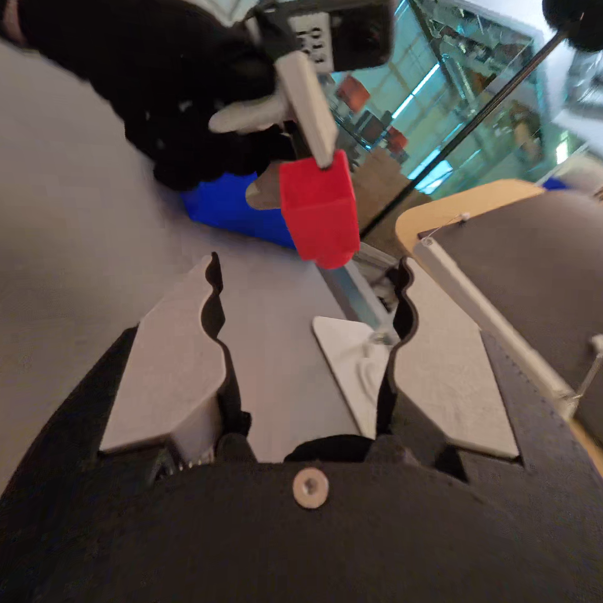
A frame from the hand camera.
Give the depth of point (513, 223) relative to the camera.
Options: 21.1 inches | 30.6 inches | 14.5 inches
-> 14.5 inches
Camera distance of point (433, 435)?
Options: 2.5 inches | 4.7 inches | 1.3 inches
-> 2.5 inches
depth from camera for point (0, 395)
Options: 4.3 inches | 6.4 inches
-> 6.4 inches
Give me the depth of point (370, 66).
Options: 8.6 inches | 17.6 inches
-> 8.6 inches
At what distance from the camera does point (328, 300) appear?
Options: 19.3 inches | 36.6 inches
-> 19.3 inches
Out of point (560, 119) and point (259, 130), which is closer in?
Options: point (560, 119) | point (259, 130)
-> point (259, 130)
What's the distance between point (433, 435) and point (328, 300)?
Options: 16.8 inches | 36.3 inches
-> 16.8 inches
